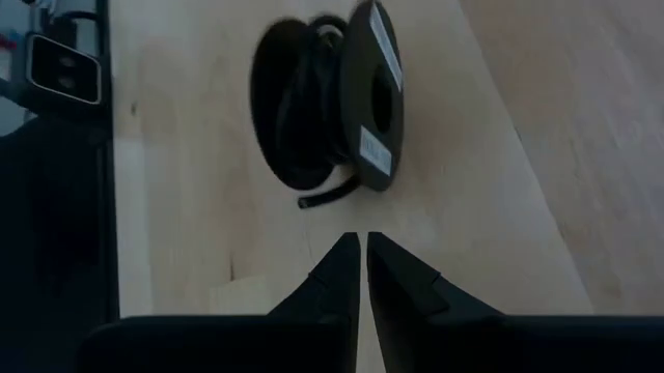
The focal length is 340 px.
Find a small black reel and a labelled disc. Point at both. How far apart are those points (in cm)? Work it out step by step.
Small black reel: pixel (326, 70), depth: about 10.2 cm
Labelled disc: pixel (369, 73), depth: about 11.0 cm
Offset in the image plane: about 1.4 cm
Depth offset = 11.0 - 10.2 = 0.8 cm
Straight-line distance = sqrt(offset in the image plane^2 + depth offset^2) = sqrt(1.4^2 + 0.8^2) = 1.6 cm
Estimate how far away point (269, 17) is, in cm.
19.8
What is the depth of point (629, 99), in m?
0.12
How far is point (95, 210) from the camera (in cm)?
23.9
